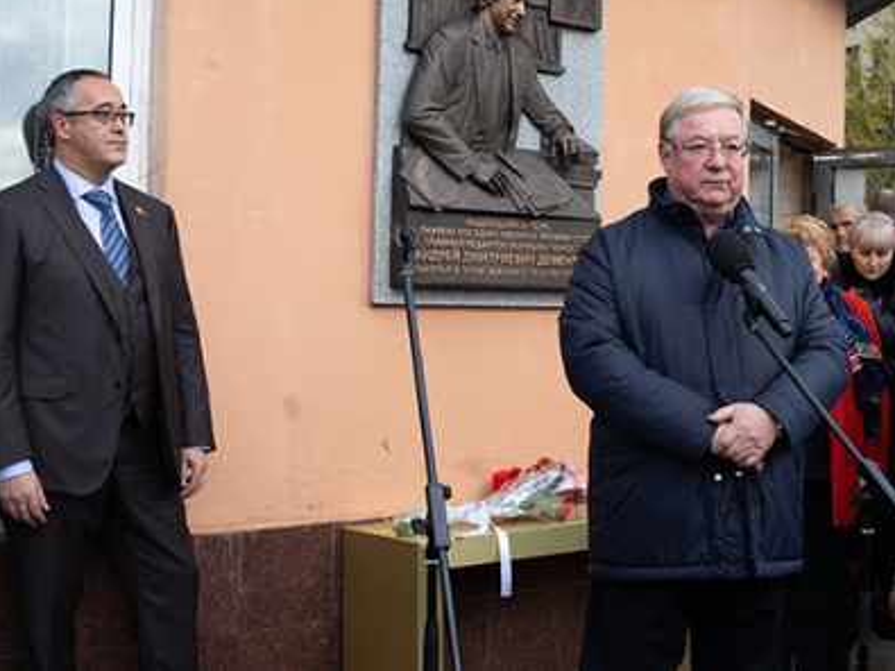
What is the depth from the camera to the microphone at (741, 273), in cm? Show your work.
Opposite edges: (724, 228), (782, 336)
Real size across the line of sight: about 28.8 cm
Apparent size = sqrt((782 - 724)^2 + (336 - 228)^2) = 123 px
Focal length: about 1150 px
Distance from the camera = focal length * real size / apparent size = 1150 * 28.8 / 123 = 269.3 cm
